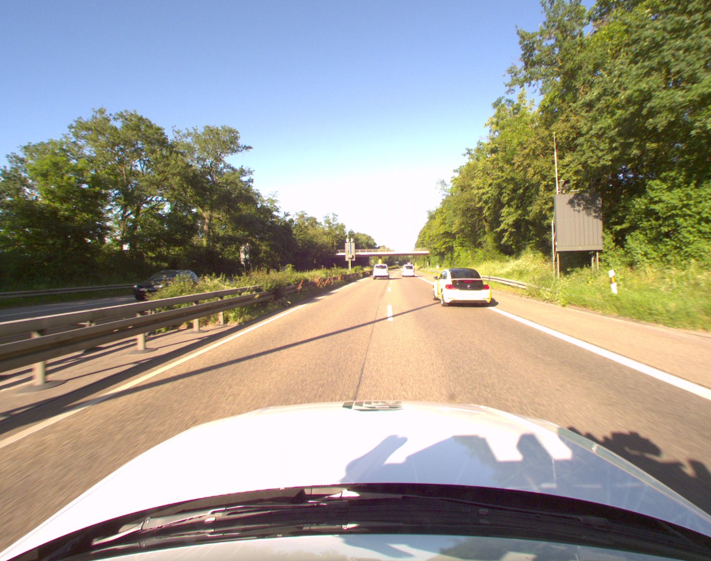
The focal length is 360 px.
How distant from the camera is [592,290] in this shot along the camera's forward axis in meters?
12.6

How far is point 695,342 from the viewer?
695 cm

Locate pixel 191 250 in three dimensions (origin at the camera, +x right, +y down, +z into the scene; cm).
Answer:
(-1837, -338, 4101)

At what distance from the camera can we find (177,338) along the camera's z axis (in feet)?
26.7

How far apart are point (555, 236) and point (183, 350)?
17490mm

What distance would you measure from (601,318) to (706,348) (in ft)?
12.9

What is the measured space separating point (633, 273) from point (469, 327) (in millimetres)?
10077

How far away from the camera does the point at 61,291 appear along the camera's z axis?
21.1 meters

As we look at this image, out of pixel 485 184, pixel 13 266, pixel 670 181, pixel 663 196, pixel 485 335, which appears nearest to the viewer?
pixel 485 335

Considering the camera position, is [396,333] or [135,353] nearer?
[135,353]

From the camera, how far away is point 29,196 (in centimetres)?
2609

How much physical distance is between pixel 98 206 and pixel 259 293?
21682 millimetres

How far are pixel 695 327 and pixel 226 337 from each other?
10567mm

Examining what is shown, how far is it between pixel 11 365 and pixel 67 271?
25831 millimetres

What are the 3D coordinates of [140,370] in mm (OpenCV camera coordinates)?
(-3188, 1308, 5549)

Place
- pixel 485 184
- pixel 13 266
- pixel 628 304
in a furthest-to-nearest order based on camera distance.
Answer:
pixel 485 184 → pixel 13 266 → pixel 628 304

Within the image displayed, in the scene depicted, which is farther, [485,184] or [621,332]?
[485,184]

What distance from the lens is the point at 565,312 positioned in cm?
1147

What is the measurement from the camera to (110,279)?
95.2 feet

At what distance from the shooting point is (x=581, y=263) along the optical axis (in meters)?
19.0

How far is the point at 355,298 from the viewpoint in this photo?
16.9m

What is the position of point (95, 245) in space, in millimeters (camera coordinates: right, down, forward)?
(-19218, -2623, 27266)

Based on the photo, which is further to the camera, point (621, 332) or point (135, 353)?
point (621, 332)
